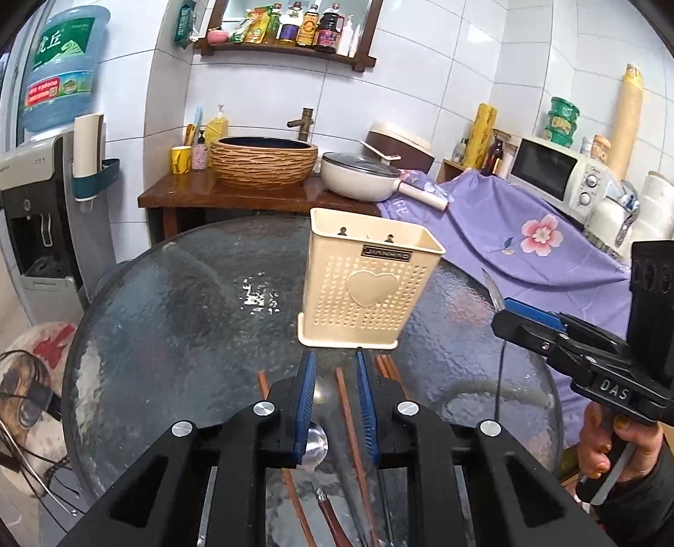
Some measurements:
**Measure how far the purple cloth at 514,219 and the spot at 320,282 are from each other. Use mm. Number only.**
891

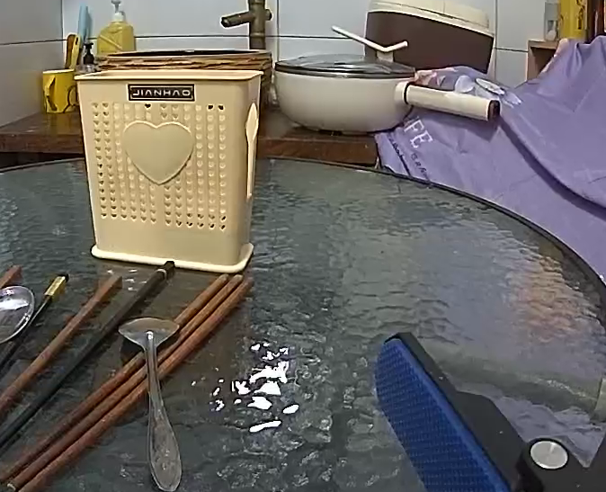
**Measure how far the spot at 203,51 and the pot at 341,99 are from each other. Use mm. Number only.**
447

